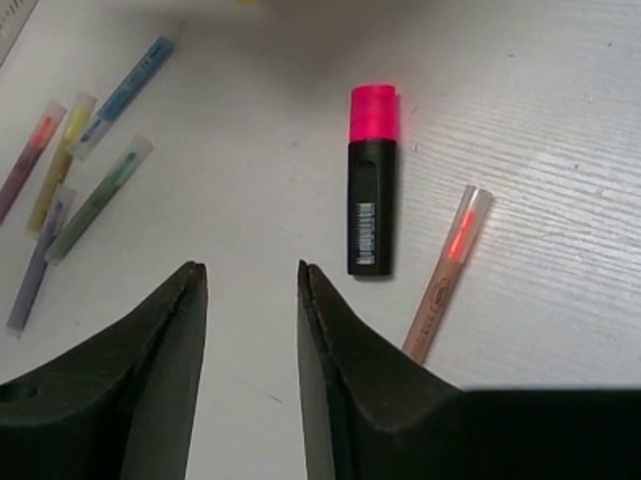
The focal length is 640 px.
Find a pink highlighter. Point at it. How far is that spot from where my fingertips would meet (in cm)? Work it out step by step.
Where the fingertips would meet: pixel (251, 277), depth ≈ 14.9 cm
Pink highlighter: pixel (373, 103), depth ≈ 34.9 cm
Ahead = object depth - fingertip depth = 34.9 - 14.9 = 20.0 cm
Right of the fingertips ≈ 5.8 cm
Down from the fingertips ≈ -7.3 cm
Distance = √(ahead² + right² + down²) = √(20.0² + 5.8² + (-7.3)²) = 22.1 cm
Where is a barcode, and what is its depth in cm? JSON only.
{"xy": [366, 209], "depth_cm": 34.0}
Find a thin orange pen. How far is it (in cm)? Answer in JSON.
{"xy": [479, 200], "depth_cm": 31.6}
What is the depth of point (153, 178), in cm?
44.4
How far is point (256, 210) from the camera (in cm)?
39.2
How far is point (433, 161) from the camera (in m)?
0.340
